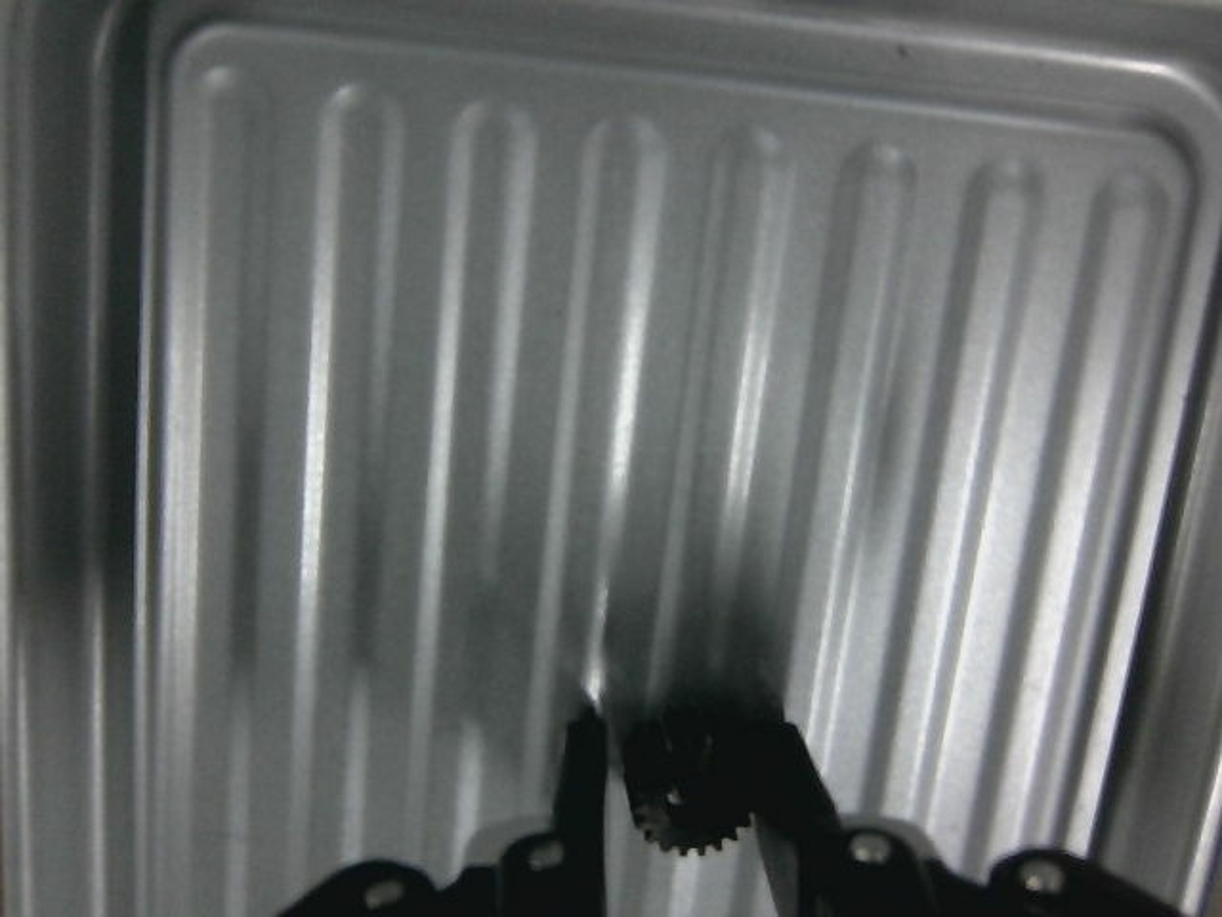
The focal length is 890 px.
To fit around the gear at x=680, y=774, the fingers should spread 0.7 inches.
